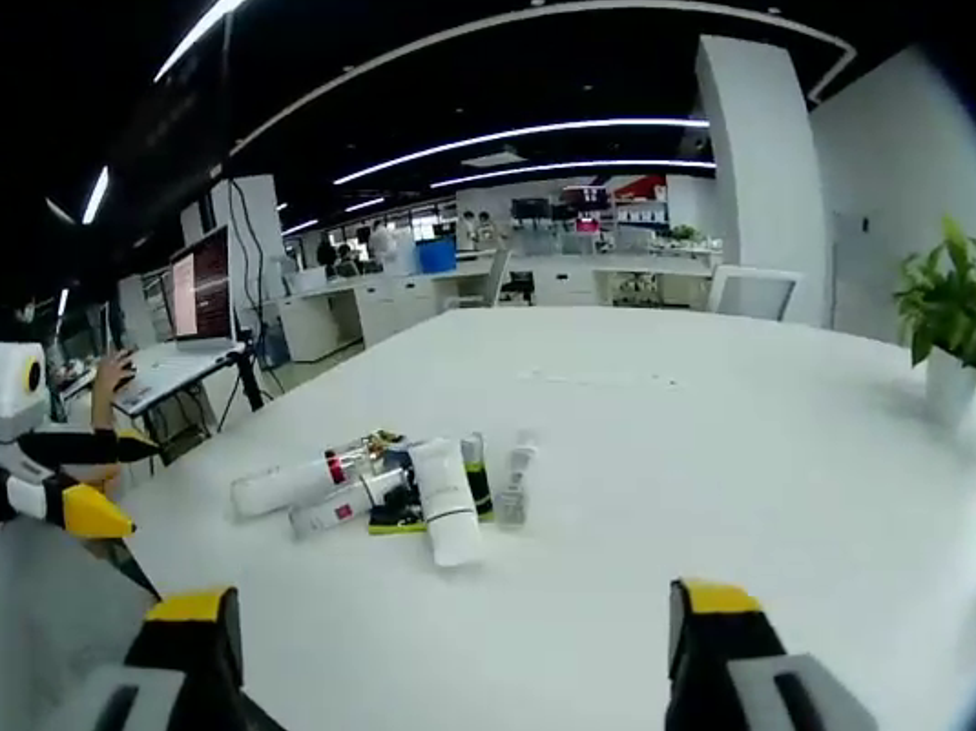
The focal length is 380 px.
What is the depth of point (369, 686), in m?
0.197
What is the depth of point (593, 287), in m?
2.190
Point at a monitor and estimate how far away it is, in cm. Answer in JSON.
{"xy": [203, 298], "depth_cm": 64.4}
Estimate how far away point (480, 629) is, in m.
0.231
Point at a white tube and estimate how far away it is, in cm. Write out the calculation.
Location: (446, 494)
Opposite edges: (421, 508), (471, 497)
Size in pixels = √((471 − 421)² + (508 − 497)²) = 51 px
True size ≈ 4.3 cm
Distance from the camera = focal length × true size / size in pixels = 380 × 4.3 / 51 = 32.0 cm
